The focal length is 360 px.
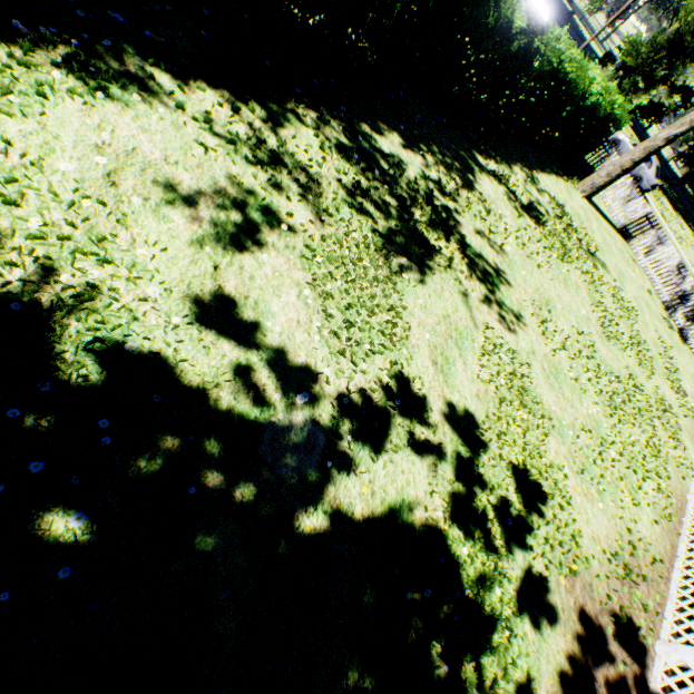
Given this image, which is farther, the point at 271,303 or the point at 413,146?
the point at 413,146

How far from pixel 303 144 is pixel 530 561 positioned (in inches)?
269

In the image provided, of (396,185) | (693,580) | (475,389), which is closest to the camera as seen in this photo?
(475,389)

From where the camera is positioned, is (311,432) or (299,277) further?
(299,277)

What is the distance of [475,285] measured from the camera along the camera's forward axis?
6873 millimetres

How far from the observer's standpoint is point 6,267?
273 cm

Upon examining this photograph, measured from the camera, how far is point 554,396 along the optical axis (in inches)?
277

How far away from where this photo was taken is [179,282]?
3516 millimetres

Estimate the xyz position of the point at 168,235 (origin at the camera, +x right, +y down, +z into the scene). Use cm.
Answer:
(-181, -113, 364)

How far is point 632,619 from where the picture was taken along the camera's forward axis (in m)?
5.72

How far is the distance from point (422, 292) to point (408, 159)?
3234 mm

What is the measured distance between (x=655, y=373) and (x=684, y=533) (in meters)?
5.18

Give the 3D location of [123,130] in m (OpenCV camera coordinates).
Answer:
(-2.37, -2.28, 3.79)

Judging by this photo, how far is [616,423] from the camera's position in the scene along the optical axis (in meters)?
8.25

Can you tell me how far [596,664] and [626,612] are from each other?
138cm

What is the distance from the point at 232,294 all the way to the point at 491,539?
442 centimetres

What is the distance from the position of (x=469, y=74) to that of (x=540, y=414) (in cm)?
866

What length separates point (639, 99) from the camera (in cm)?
2815

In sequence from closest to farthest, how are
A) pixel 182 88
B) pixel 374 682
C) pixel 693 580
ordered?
pixel 374 682 < pixel 182 88 < pixel 693 580

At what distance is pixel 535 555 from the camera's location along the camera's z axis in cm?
496

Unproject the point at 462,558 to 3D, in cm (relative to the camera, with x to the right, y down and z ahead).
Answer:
(137, 250, 419)

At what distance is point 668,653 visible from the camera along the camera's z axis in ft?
18.5

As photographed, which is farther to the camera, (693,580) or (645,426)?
(645,426)
